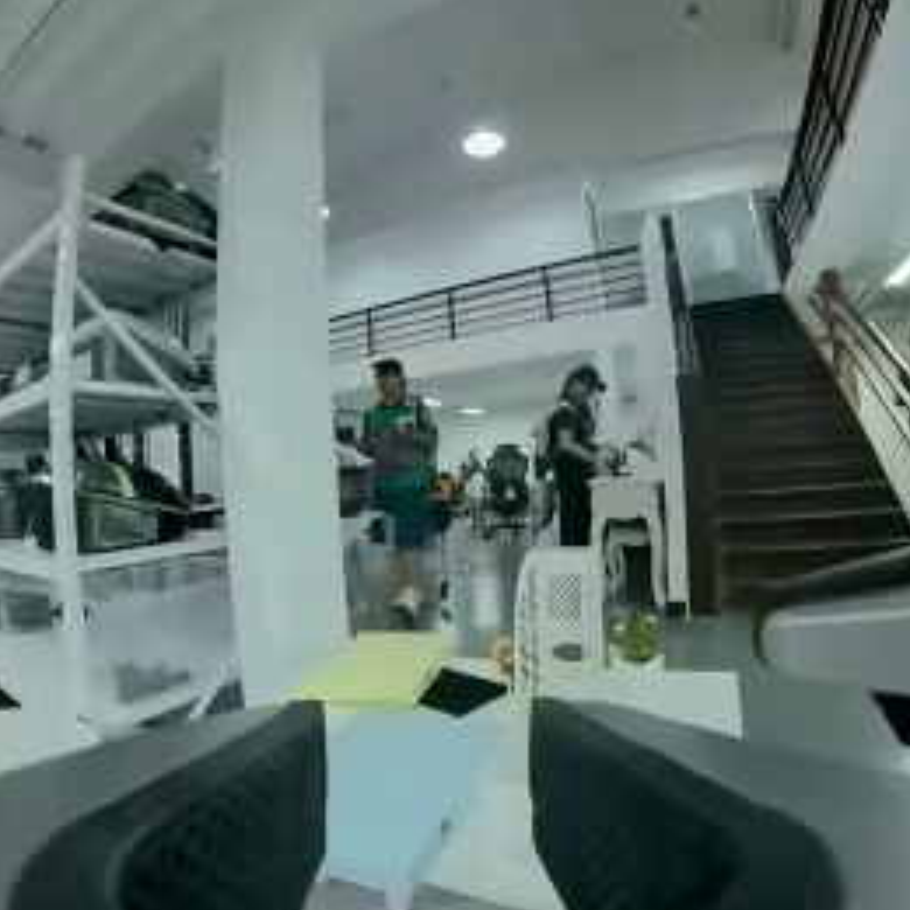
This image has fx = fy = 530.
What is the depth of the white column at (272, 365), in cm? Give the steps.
True size: about 30.4 cm
Endpoints: (218, 368), (326, 363)
Size in the image = sqrt((326 - 218)^2 + (368 - 363)^2) = 108 px
Depth = focal length * true size / size in the image = 530 * 30.4 / 108 = 149.2 cm
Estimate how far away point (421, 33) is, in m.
4.84
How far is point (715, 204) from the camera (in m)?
6.15
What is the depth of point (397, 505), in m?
2.79
